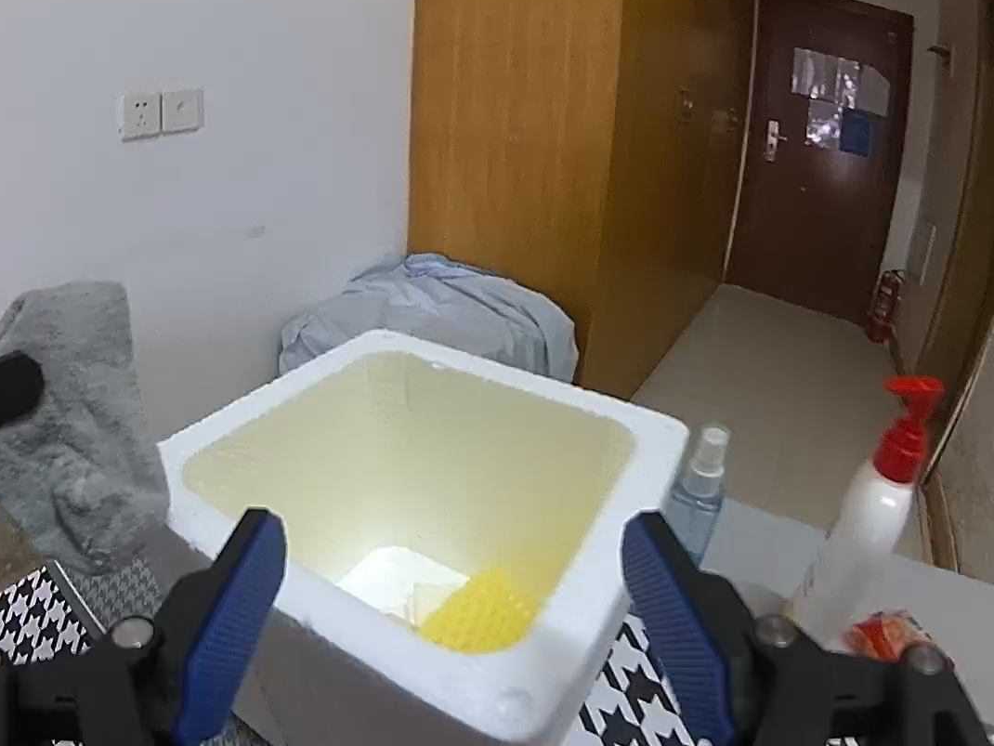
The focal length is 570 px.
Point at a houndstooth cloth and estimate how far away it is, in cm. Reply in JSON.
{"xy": [601, 721], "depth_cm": 26.3}
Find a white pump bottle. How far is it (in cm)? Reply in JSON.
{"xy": [870, 507], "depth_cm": 22.3}
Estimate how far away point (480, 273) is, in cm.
150.8
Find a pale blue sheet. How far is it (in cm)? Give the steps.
Location: (443, 312)
Edges: (300, 313), (571, 319)
Size in pixels = sqrt((571 - 300)^2 + (319 - 313)^2) = 271 px
True size ≈ 66.6 cm
Depth = focal length * true size / size in pixels = 570 * 66.6 / 271 = 140.1 cm
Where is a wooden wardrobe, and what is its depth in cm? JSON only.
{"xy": [545, 61], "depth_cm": 121.0}
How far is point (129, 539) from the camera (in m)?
0.141
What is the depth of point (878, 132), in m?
2.506
